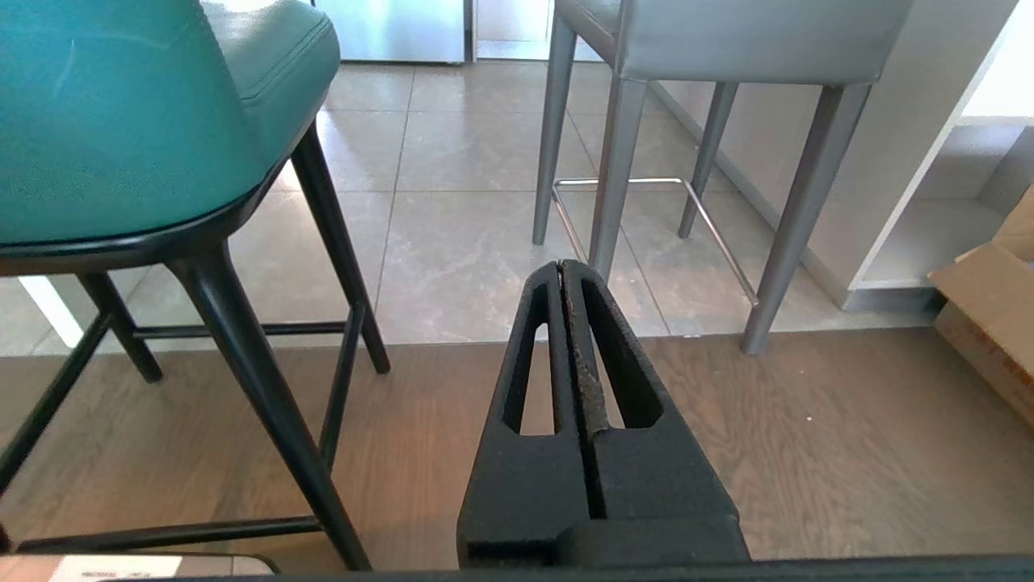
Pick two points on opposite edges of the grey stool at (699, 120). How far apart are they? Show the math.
Actual size ≈ 55.1 cm
Opposite edges: (550, 55), (833, 178)
Apparent size = √((833 − 550)² + (178 − 55)²) = 309 px
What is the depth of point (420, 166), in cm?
158.0
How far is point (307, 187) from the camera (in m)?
0.640
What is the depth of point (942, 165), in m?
1.276
